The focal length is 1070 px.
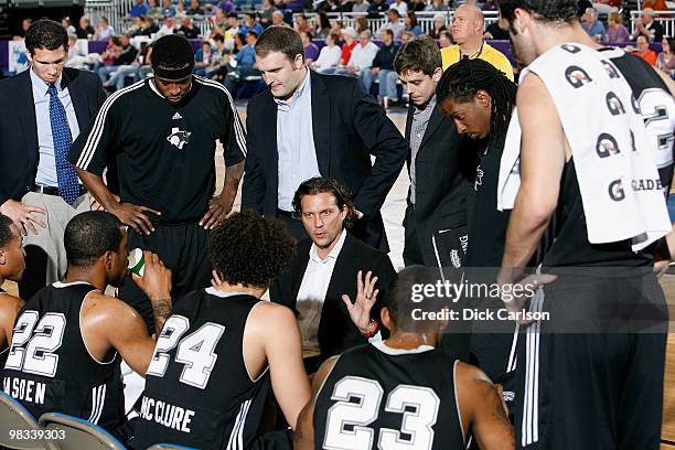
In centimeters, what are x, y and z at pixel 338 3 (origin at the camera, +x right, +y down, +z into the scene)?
(1, -518, 2502)

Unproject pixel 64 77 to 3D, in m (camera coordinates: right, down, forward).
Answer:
(-1.53, -0.82, 5.98)

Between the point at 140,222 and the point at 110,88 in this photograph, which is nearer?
the point at 140,222

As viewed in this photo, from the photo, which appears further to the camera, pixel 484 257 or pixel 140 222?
pixel 140 222

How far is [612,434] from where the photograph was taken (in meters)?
3.14

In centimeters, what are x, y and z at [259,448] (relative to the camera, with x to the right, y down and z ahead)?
(-26, 76, 364)

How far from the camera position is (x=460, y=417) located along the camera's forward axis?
3135mm

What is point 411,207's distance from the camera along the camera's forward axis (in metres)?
5.79

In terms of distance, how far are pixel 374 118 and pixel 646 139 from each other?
251 cm

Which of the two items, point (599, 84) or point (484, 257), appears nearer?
point (599, 84)

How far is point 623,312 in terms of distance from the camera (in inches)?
122

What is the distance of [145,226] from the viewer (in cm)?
556

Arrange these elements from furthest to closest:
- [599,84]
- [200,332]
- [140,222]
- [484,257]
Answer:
[140,222], [484,257], [200,332], [599,84]

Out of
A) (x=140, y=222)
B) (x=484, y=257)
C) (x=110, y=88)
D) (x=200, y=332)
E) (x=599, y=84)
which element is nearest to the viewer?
(x=599, y=84)

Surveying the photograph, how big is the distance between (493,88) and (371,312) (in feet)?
3.60

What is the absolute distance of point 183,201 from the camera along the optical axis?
222 inches

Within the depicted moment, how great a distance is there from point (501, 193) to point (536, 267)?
0.79ft

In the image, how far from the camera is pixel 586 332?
307cm

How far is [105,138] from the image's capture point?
5.52 m

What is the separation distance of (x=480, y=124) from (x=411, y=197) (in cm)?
143

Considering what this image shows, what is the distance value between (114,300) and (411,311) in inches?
50.5

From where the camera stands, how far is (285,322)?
352 centimetres

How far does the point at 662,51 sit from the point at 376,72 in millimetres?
5372
